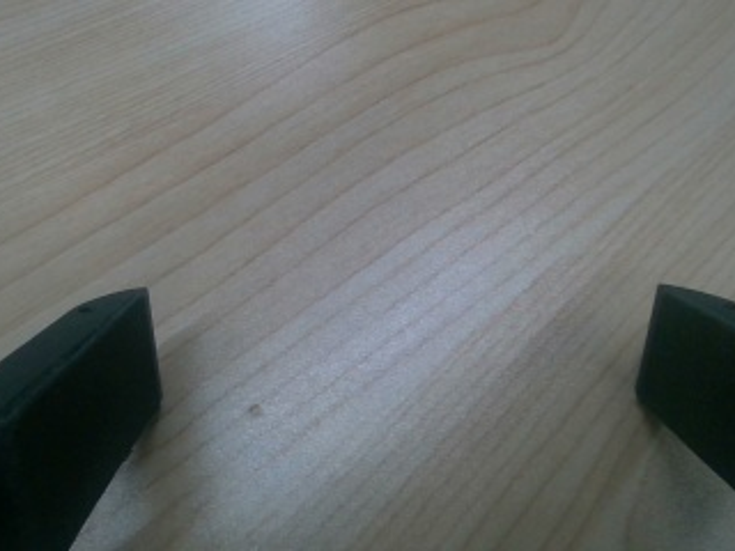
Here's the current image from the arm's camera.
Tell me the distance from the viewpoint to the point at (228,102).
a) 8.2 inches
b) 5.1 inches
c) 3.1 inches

b

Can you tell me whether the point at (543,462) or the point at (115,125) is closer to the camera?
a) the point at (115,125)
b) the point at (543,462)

b

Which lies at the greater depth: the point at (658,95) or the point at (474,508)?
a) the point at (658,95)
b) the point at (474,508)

a

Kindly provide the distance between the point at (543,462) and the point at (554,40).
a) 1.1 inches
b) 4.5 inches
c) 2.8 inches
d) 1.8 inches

b

